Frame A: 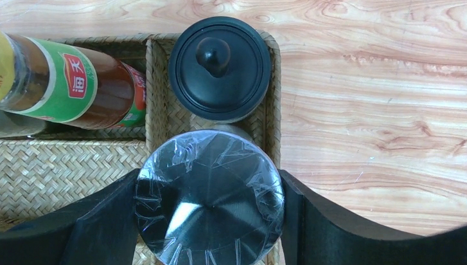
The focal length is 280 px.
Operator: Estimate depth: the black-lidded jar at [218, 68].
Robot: 146 mm
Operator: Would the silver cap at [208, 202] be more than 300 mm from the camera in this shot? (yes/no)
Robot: no
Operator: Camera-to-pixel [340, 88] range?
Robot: 277 mm
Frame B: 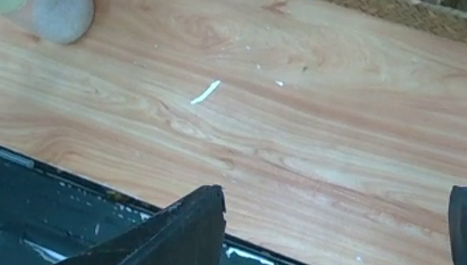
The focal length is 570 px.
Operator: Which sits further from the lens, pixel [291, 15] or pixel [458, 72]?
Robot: pixel [291, 15]
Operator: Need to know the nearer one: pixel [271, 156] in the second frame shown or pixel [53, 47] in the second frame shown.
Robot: pixel [271, 156] in the second frame shown
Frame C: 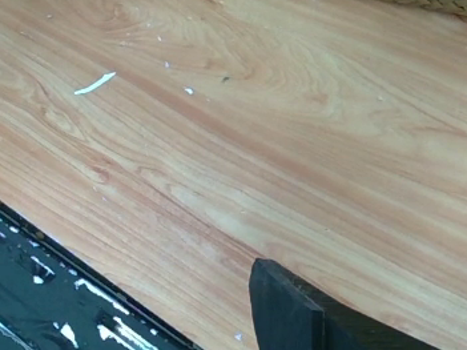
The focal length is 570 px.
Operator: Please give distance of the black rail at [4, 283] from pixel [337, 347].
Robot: 352 mm
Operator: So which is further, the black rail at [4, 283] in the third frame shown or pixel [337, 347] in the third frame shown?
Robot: the black rail at [4, 283] in the third frame shown
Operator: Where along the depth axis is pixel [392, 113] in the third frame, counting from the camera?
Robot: 363 mm
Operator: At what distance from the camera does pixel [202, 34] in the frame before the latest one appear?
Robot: 543 mm
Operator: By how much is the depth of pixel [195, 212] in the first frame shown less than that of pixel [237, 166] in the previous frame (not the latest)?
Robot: 389 mm
